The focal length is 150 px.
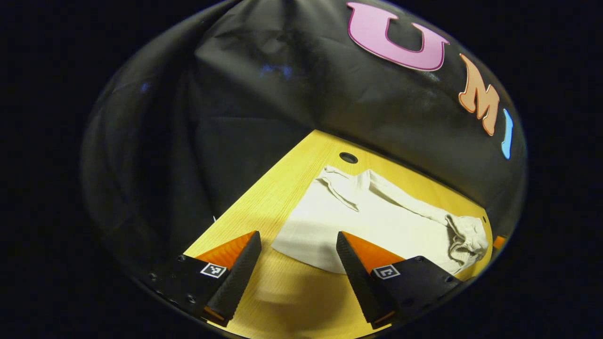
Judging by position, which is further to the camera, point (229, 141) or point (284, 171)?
point (229, 141)

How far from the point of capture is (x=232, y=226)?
0.587ft

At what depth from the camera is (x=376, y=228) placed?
211 mm

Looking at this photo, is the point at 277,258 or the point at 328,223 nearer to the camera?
the point at 277,258

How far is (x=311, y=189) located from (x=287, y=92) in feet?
1.129

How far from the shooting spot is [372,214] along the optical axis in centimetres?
23.4

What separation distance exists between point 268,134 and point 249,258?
0.437 m

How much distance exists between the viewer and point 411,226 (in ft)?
0.722

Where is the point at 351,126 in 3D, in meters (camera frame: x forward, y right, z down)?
(0.430, 0.158, -0.160)

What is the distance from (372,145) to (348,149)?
0.092m

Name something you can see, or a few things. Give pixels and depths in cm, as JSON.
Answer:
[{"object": "trousers", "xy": [377, 221], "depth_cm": 22.2}, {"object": "desk", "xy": [264, 207], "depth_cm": 21.8}]

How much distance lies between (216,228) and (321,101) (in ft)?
1.450

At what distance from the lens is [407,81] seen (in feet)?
0.822

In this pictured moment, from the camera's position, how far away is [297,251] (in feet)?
0.525

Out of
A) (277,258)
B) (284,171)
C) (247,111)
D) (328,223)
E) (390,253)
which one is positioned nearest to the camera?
(390,253)

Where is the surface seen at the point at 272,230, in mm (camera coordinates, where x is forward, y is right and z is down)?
(184, -38, 89)

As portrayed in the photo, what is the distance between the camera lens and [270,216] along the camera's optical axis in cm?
20.5

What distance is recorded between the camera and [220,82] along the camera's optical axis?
32.7 cm
